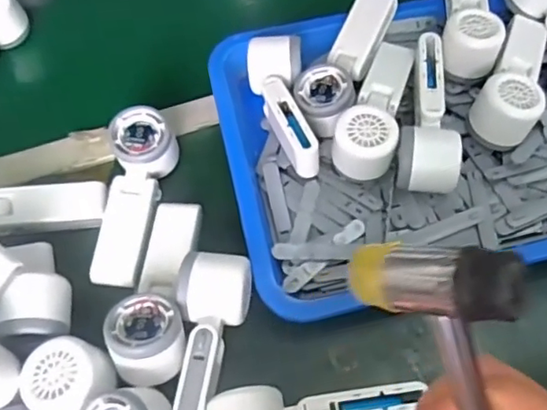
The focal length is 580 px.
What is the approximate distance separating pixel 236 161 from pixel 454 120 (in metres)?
0.23

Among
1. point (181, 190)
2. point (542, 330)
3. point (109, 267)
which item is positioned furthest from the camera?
point (181, 190)

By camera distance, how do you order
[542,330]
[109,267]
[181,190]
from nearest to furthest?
[542,330], [109,267], [181,190]

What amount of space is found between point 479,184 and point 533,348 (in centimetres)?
15.7

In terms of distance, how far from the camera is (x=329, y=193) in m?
0.55

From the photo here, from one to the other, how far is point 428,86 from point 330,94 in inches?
3.69

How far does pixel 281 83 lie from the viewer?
564 millimetres

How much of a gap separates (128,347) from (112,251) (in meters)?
0.12

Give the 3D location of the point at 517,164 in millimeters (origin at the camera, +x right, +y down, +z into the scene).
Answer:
(229, -39, 530)

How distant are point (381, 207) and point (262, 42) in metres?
0.21

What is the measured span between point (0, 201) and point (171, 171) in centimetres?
15.5

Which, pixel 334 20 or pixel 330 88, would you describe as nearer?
pixel 330 88

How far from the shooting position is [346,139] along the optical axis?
1.670 feet

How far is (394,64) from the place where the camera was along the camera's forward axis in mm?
576

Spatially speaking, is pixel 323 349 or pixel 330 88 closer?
pixel 323 349

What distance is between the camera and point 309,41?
614 mm

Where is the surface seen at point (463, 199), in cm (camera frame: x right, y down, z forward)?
(17.9, -0.5, 53.5)

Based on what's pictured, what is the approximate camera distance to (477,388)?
20.6cm

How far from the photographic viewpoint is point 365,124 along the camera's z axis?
514 mm

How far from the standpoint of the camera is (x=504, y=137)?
53.1 cm

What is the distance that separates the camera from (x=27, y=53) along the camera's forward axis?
0.74 metres

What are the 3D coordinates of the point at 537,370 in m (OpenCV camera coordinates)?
(0.217, 0.136, 0.462)

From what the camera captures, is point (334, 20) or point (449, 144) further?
point (334, 20)
